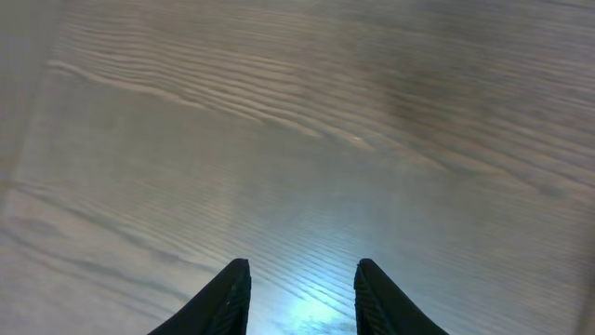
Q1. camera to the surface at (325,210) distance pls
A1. 343mm

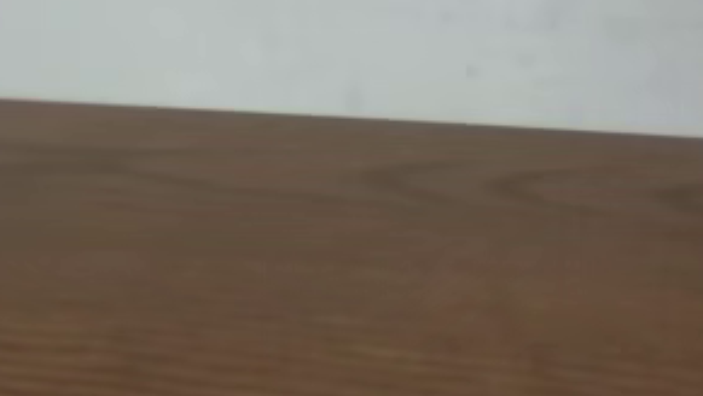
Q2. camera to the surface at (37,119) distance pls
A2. 628mm

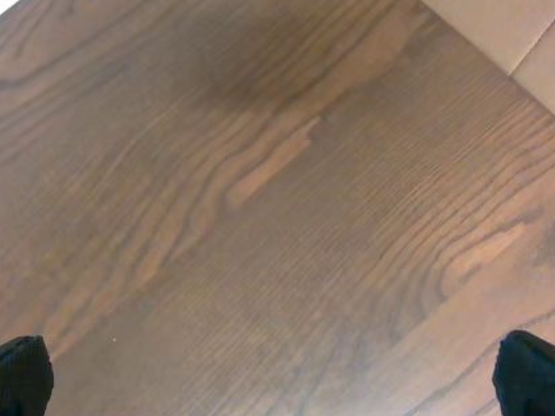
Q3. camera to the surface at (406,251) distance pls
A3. 380mm

